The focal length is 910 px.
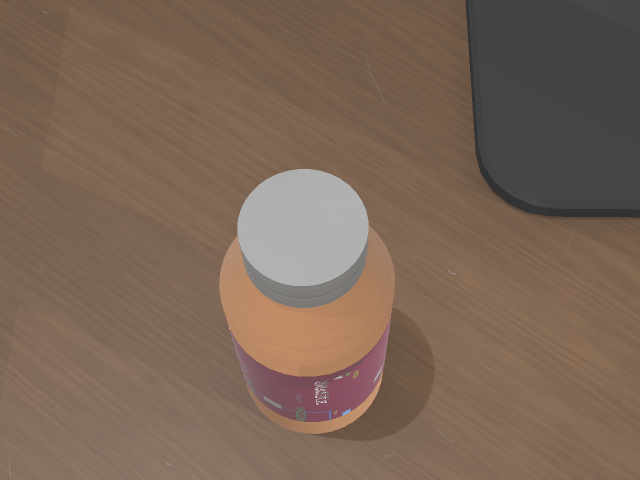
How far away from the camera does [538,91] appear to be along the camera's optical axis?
1.089 feet

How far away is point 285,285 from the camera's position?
201mm

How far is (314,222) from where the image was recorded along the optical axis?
207 millimetres

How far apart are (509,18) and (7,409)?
0.229 m

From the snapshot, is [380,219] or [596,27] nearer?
[380,219]

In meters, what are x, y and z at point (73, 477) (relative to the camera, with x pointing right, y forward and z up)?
(-0.077, 0.284, -0.074)

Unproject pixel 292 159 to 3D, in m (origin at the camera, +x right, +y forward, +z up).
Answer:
(-0.010, 0.333, 0.030)

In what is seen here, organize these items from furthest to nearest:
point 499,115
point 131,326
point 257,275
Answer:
point 499,115, point 131,326, point 257,275

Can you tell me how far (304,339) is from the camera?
21.9 cm

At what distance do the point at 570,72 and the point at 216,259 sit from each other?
147 millimetres

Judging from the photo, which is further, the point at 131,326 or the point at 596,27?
the point at 596,27

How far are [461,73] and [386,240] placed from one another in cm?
7.8

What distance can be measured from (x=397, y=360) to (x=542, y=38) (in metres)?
0.137

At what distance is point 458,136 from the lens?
33.6cm

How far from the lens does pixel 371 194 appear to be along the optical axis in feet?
1.069

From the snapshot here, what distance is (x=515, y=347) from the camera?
0.300 meters

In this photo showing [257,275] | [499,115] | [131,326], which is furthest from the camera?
[499,115]

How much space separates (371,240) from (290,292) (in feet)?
0.107

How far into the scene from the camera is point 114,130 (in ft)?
1.114

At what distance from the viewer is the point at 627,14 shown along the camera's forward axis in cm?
34.7

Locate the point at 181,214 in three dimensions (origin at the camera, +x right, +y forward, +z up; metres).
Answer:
(-0.050, 0.324, 0.009)

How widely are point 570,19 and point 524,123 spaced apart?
0.170ft

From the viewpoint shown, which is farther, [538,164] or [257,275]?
[538,164]
